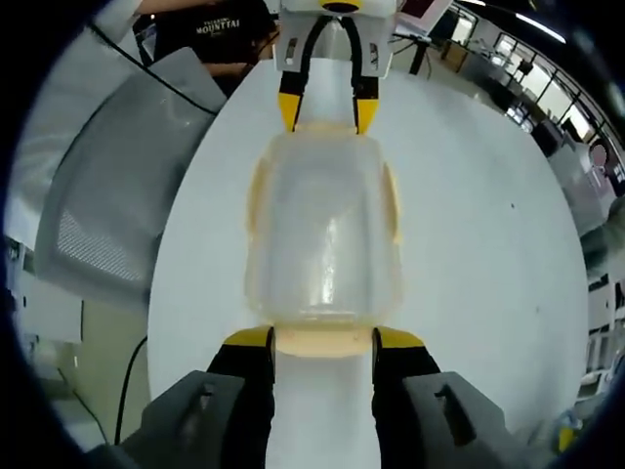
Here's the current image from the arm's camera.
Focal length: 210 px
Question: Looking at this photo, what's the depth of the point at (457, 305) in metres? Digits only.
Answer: 0.206

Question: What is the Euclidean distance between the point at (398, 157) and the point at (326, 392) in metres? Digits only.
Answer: 0.327

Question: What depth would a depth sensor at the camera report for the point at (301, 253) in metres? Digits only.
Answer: 0.206

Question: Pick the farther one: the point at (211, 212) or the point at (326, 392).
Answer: point at (211, 212)

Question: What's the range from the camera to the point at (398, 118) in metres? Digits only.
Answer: 0.336

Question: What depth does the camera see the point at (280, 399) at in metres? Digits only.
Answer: 0.161

